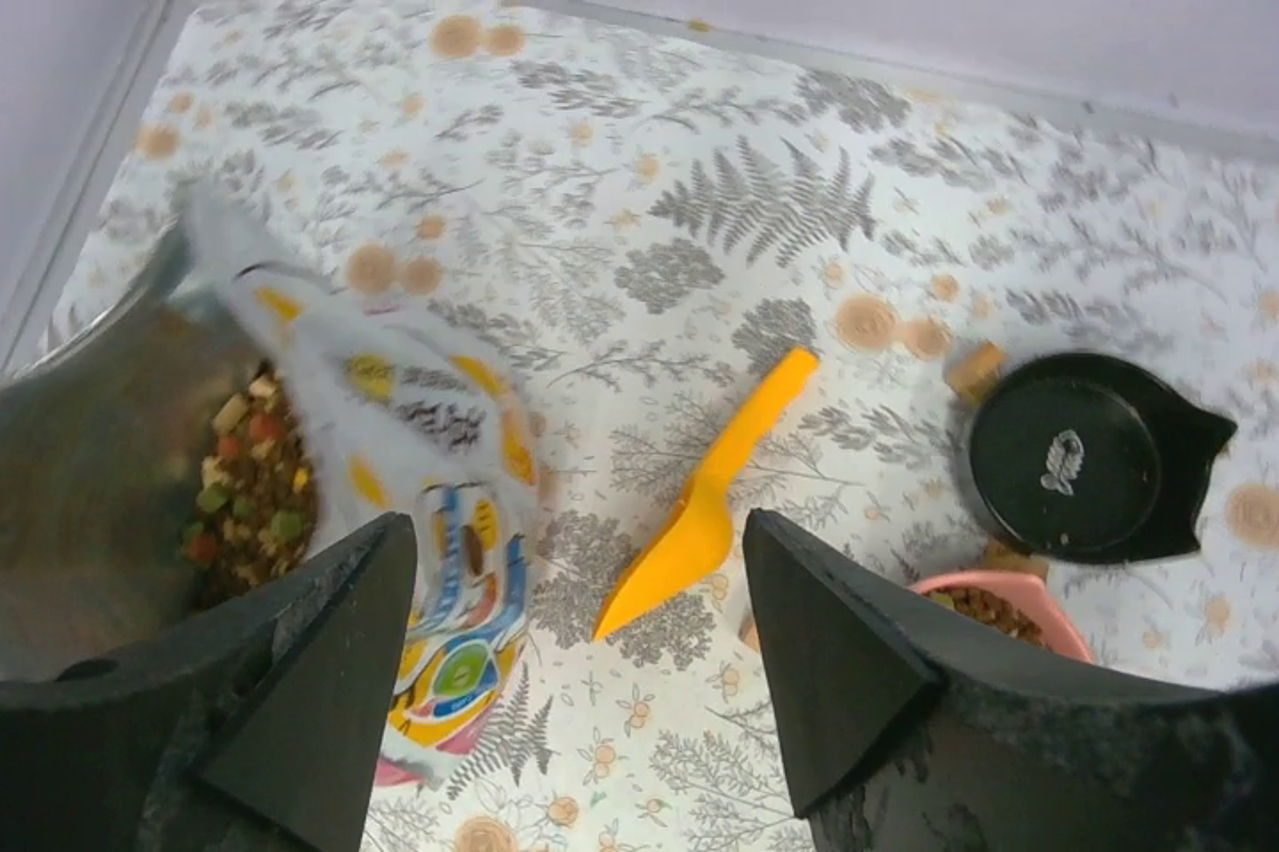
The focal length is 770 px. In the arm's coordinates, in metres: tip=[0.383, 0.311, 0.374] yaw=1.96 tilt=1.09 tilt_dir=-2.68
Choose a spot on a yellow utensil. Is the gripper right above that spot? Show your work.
Yellow utensil: pixel (688, 549)
Spot straight below the gripper: (658, 577)
Offset right in the image ~ 0.018 m
Offset up in the image ~ 0.015 m
Image right, in the arm's axes = (cos(yaw), sin(yaw)) = (cos(1.96), sin(1.96)) = (-0.379, 0.925)
Image up, in the arm's axes = (-sin(yaw), cos(yaw)) = (-0.925, -0.379)
Move = offset right * image right + offset up * image up = 0.018 * (-0.379, 0.925) + 0.015 * (-0.925, -0.379) = (-0.021, 0.011) m
Goal = tip + move = (0.383, 0.311) + (-0.021, 0.011) = (0.362, 0.322) m
Length of the move = sqrt((-0.021)**2 + 0.011**2) = 0.024 m
Lined up (within 0.02 m)? 0.024 >= 0.02, so no
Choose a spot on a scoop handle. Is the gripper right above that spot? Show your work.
Scoop handle: pixel (782, 386)
Spot straight below the gripper: (658, 577)
Offset right in the image ~ 0.082 m
Offset up in the image ~ 0.121 m
Image right, in the arm's axes = (cos(yaw), sin(yaw)) = (cos(1.96), sin(1.96)) = (-0.379, 0.925)
Image up, in the arm's axes = (-sin(yaw), cos(yaw)) = (-0.925, -0.379)
Move = offset right * image right + offset up * image up = 0.082 * (-0.379, 0.925) + 0.121 * (-0.925, -0.379) = (-0.143, 0.030) m
Goal = tip + move = (0.383, 0.311) + (-0.143, 0.030) = (0.240, 0.341) m
Length of the move = sqrt((-0.143)**2 + 0.030**2) = 0.146 m
Lined up (within 0.02 m)? 0.146 >= 0.02, so no
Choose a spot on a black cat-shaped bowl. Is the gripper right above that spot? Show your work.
Black cat-shaped bowl: pixel (1091, 448)
Spot straight below the gripper: (658, 577)
Offset right in the image ~ 0.265 m
Offset up in the image ~ 0.075 m
Image right, in the arm's axes = (cos(yaw), sin(yaw)) = (cos(1.96), sin(1.96)) = (-0.379, 0.925)
Image up, in the arm's axes = (-sin(yaw), cos(yaw)) = (-0.925, -0.379)
Move = offset right * image right + offset up * image up = 0.265 * (-0.379, 0.925) + 0.075 * (-0.925, -0.379) = (-0.170, 0.217) m
Goal = tip + move = (0.383, 0.311) + (-0.170, 0.217) = (0.213, 0.528) m
Length of the move = sqrt((-0.170)**2 + 0.217**2) = 0.276 m
Lined up (within 0.02 m)? 0.276 >= 0.02, so no
